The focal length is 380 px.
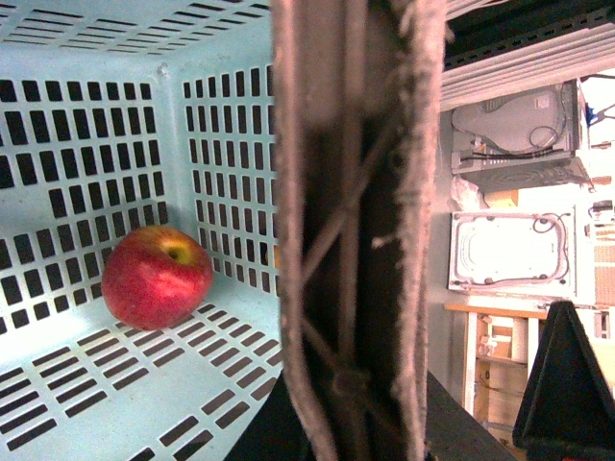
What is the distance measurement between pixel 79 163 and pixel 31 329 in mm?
123

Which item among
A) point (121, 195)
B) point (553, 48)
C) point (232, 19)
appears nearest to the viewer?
point (232, 19)

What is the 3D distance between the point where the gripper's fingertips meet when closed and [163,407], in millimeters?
189

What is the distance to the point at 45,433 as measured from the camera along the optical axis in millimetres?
218

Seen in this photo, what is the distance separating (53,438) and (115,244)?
0.14 meters

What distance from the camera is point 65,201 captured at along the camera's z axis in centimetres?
26.9

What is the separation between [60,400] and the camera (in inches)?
9.43

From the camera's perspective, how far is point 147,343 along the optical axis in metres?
0.29

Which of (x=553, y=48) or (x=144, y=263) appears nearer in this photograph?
(x=144, y=263)

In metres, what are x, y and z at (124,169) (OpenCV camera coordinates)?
(-0.141, -0.050, 0.295)

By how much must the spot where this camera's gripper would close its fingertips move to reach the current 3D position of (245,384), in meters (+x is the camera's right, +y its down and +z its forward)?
(-0.050, 0.079, 0.154)

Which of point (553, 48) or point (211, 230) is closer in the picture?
point (211, 230)

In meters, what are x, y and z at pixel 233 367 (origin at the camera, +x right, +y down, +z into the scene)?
(-0.052, 0.093, 0.269)

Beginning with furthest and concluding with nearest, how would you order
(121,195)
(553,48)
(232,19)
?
1. (553,48)
2. (121,195)
3. (232,19)

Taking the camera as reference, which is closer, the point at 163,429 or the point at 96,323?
the point at 163,429

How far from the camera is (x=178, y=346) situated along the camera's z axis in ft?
0.94

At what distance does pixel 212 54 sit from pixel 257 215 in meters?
0.12

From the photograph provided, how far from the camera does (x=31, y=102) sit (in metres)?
0.24

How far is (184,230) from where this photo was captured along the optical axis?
34.6 centimetres

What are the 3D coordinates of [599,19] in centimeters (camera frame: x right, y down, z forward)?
(46.3, -34.1, 60.5)

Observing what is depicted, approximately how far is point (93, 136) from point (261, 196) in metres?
0.13

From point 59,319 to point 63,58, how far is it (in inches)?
7.19

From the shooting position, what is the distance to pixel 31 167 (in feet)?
0.82

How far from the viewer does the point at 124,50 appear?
0.26 meters

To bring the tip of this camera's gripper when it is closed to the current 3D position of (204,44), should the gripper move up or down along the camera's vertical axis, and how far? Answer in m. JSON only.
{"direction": "up", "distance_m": 0.153}

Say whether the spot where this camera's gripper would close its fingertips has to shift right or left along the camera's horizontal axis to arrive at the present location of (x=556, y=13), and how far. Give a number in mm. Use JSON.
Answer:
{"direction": "right", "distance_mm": 407}

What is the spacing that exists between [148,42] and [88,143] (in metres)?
0.08
